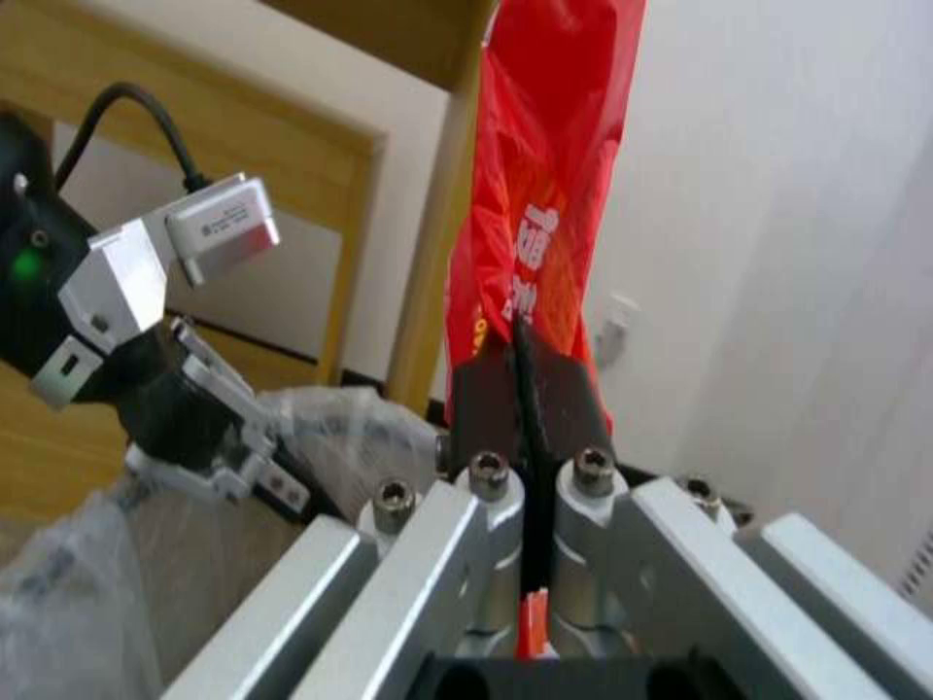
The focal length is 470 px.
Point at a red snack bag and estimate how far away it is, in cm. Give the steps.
Position in the image: (559, 56)
Edges: (473, 175), (606, 194)
Span in pixels = sqrt((606 - 473)^2 + (194 - 175)^2) = 134 px
Actual span: about 3.9 cm
Depth = focal length * actual span / span in pixels = 470 * 3.9 / 134 = 13.7 cm
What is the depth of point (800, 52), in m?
1.14
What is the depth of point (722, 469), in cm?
141.2
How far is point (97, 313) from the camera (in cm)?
23.6
